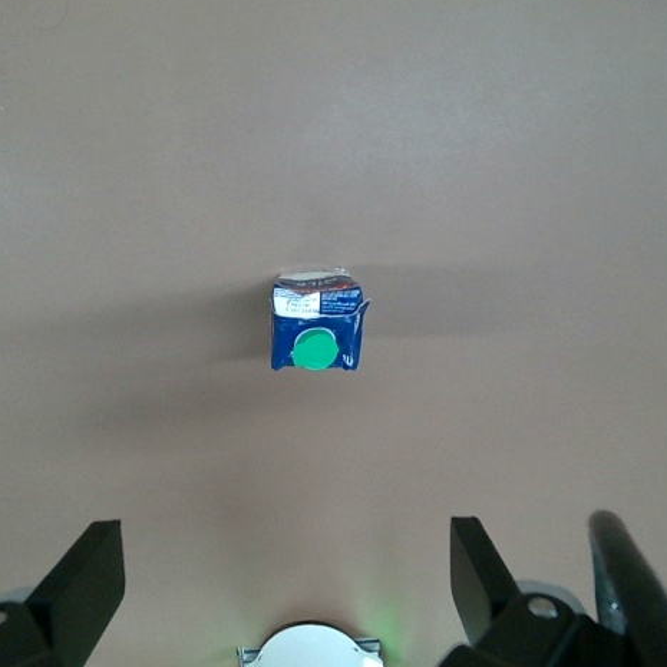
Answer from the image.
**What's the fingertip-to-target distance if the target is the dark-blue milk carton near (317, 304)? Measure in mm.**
Approx. 263 mm

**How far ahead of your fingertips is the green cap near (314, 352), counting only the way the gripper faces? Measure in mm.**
Approx. 259 mm

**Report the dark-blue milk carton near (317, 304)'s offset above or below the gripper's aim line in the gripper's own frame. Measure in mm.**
Up by 45 mm

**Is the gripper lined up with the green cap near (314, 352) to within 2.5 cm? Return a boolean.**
True

